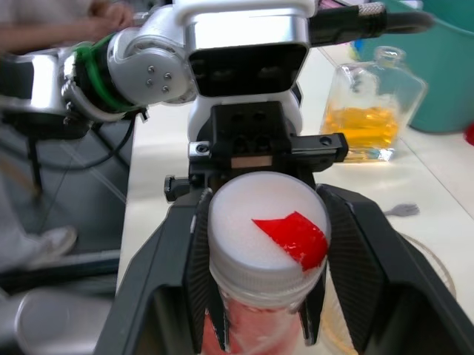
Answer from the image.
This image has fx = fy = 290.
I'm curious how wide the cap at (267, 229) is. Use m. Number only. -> 0.034
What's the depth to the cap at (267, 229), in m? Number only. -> 0.081
